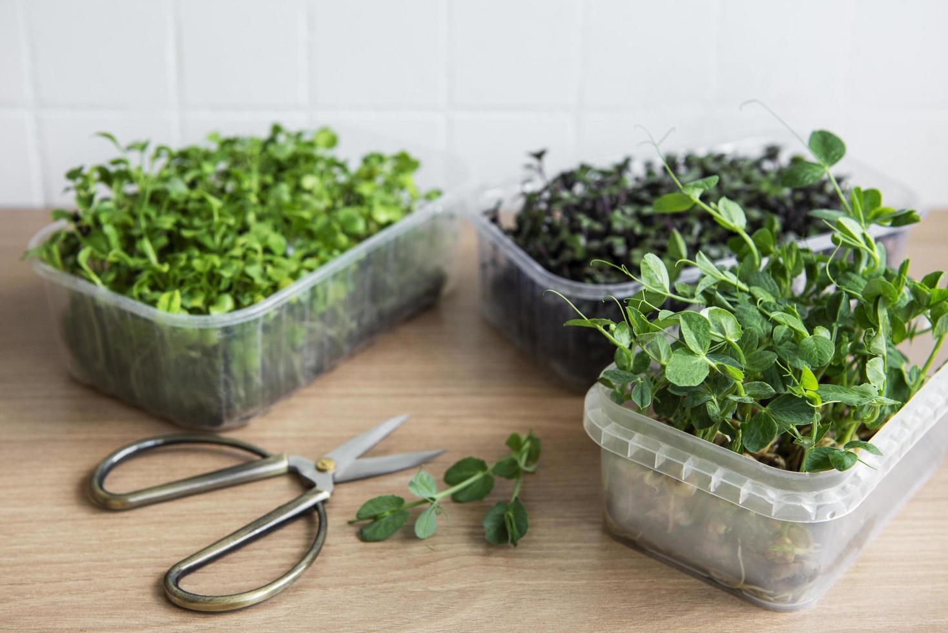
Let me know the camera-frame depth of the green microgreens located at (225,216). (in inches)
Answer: 21.6 in
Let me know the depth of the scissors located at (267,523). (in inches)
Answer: 18.7 in
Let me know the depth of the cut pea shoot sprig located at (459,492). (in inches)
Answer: 19.5 in
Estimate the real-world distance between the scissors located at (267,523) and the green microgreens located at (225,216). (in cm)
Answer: 13.6 cm
